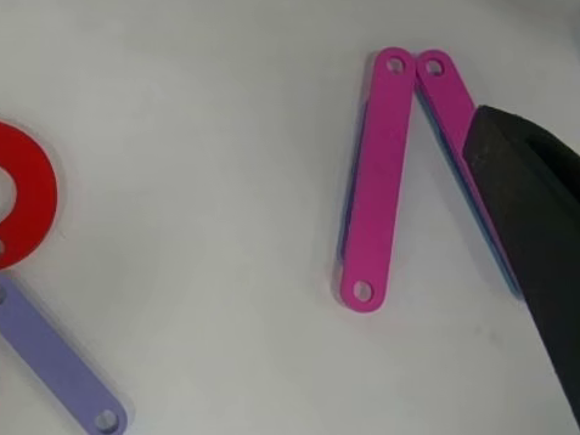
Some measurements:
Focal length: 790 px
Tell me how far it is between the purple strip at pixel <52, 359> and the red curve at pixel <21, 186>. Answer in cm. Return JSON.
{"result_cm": 7.9}
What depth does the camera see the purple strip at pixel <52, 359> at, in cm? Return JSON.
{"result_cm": 32.3}
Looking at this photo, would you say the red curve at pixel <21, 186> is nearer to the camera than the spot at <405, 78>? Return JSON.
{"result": true}
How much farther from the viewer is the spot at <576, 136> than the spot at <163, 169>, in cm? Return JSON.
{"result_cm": 7.1}
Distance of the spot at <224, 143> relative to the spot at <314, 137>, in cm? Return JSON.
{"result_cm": 4.5}
